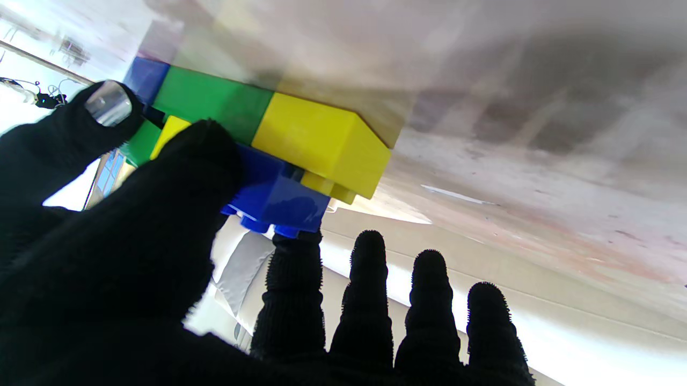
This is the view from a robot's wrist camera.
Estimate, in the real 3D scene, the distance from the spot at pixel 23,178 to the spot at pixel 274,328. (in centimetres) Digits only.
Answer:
10.5
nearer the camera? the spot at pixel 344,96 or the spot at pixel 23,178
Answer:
spot at pixel 344,96
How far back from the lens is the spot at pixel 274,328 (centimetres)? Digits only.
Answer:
10.7
